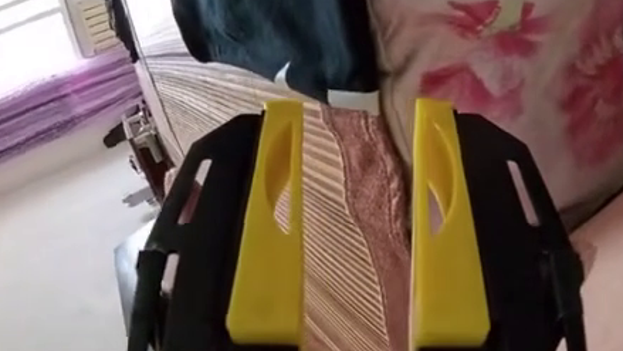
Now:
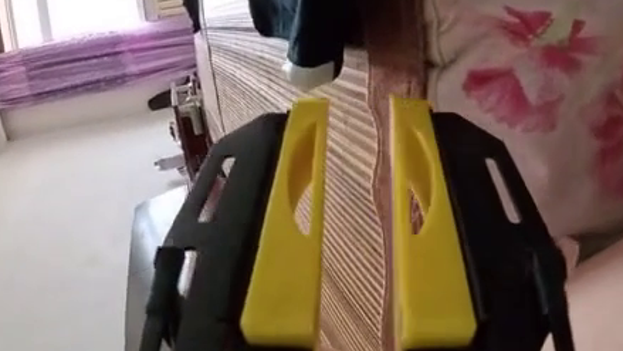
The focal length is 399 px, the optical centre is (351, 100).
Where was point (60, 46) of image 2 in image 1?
[3, 102]
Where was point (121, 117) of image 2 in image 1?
[79, 161]
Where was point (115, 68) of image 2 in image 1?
[63, 113]
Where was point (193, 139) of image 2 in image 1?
[155, 168]
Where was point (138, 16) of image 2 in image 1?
[74, 55]
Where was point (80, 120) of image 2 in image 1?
[38, 172]
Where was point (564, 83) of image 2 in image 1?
[523, 67]
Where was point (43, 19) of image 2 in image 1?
out of view
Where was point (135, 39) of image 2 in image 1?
[76, 78]
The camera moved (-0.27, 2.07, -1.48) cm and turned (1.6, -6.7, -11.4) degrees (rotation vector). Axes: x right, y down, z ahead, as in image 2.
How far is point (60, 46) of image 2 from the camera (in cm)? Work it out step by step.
Match in image 1: (3, 102)
Lens distortion: too large to triangulate
Depth by eye ~ 370.4 cm
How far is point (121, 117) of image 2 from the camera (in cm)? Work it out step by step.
Match in image 1: (79, 161)
Lens distortion: too large to triangulate
Depth by eye ~ 411.5 cm
